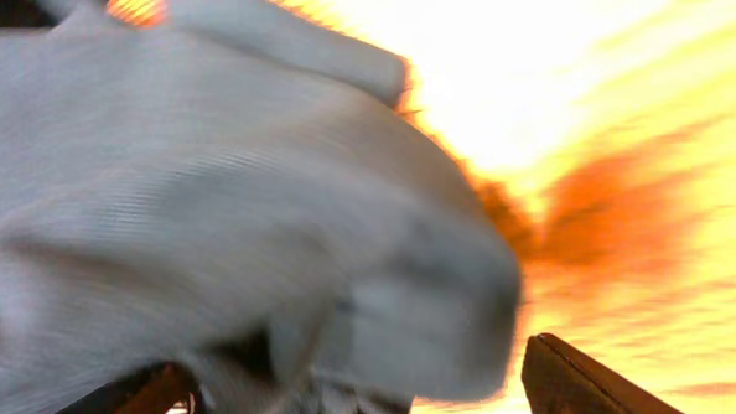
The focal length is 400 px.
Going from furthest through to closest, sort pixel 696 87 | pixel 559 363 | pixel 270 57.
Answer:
1. pixel 270 57
2. pixel 696 87
3. pixel 559 363

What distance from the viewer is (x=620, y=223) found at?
0.113m

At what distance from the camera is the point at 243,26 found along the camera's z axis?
146mm

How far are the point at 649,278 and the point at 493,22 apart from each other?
0.086m

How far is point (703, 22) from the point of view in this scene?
0.101 m

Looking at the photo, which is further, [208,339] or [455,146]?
[455,146]

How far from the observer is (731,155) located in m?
0.102

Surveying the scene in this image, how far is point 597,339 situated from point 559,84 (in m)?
0.075

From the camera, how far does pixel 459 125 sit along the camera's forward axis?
0.413 ft

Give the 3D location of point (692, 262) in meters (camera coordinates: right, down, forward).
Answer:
(0.088, 0.015, 0.107)

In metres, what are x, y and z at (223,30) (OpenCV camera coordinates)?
(-0.054, -0.066, 0.149)

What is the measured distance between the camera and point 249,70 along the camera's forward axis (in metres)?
0.142

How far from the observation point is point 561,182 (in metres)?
0.117

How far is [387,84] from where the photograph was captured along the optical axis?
131mm

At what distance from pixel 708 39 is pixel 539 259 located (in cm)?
7.1

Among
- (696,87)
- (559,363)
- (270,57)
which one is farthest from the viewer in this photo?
(270,57)

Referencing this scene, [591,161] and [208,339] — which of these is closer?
[208,339]

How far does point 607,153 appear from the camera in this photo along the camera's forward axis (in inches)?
4.41

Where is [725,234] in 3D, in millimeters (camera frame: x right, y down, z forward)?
(94, 7, 104)

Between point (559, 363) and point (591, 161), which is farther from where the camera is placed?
point (591, 161)

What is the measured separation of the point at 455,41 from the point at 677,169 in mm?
71

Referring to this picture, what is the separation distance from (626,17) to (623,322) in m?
0.085

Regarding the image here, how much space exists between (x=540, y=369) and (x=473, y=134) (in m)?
0.070
